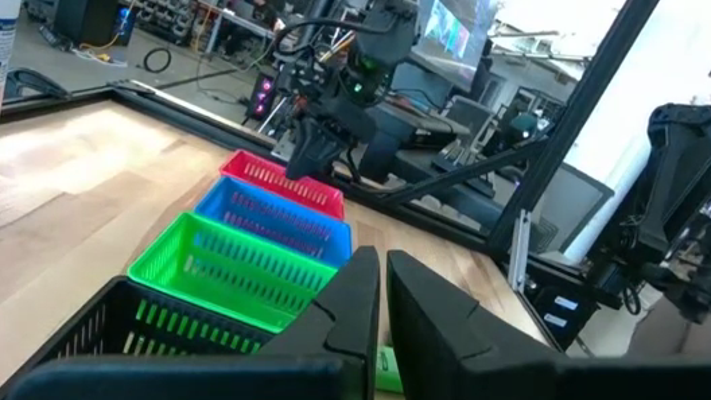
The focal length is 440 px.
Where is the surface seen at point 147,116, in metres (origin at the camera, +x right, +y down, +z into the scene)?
(-0.366, -0.147, 0.749)

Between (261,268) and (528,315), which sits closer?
(261,268)

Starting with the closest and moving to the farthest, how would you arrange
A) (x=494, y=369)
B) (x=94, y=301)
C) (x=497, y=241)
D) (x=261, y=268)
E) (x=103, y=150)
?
(x=494, y=369), (x=94, y=301), (x=261, y=268), (x=103, y=150), (x=497, y=241)

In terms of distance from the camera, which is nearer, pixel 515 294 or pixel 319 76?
pixel 319 76

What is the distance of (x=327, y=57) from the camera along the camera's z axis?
508mm

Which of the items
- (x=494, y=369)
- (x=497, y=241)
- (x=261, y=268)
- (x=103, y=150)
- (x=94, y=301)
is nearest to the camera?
(x=494, y=369)

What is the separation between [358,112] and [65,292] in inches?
13.04

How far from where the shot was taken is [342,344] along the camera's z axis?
6.1 centimetres

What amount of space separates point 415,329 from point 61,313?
322 mm

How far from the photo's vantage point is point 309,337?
0.209ft

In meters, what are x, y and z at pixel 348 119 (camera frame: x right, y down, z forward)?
(-0.009, -0.092, 0.496)

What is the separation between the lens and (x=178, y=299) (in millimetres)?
290

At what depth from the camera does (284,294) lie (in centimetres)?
40.5

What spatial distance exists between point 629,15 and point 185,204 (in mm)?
749

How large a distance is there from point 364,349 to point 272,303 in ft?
1.183

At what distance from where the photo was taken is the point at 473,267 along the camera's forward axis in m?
0.755

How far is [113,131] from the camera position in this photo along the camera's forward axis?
62.9cm

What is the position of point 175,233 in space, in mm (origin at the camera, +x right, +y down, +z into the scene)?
(-152, 28, 364)

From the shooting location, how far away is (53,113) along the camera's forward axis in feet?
1.967

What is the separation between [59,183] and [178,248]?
0.601 feet

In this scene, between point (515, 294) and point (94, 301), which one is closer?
point (94, 301)

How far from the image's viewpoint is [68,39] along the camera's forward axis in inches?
125.68

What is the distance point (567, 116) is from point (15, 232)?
2.573 ft
